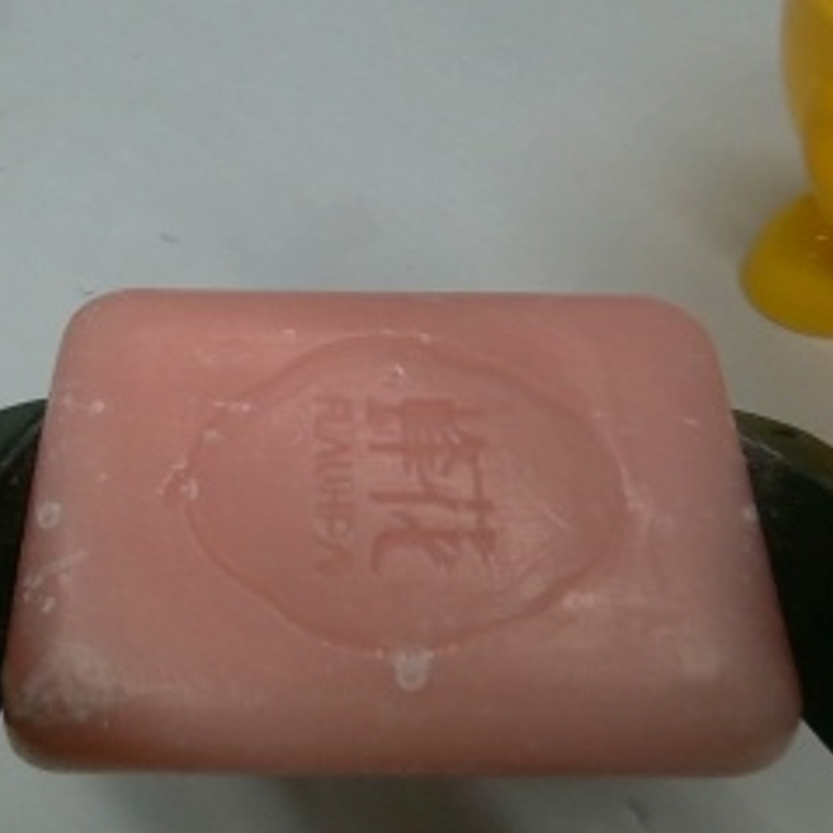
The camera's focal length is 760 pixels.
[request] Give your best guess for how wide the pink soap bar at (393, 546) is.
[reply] Approximately 4.8 cm.
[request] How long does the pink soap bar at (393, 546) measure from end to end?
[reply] Best guess, 7.2 cm.
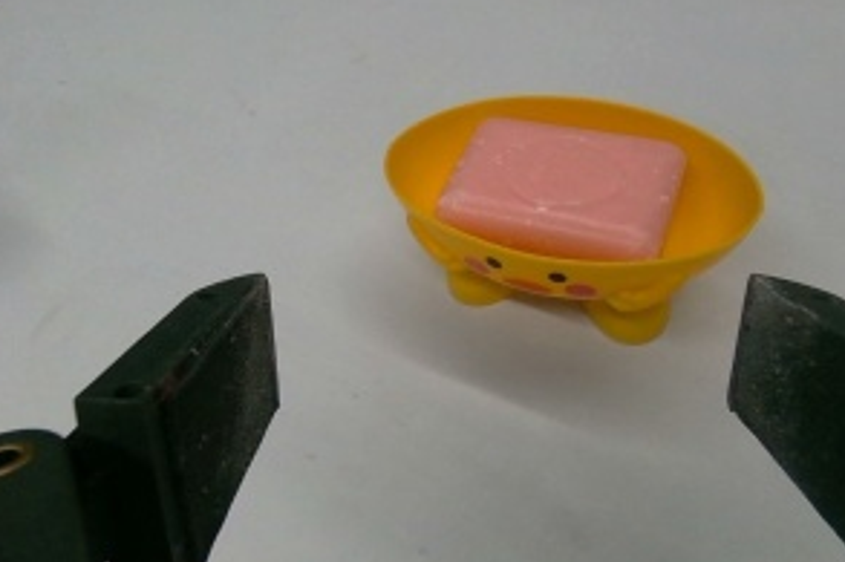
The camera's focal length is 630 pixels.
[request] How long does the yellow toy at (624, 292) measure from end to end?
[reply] Best guess, 11.9 cm.
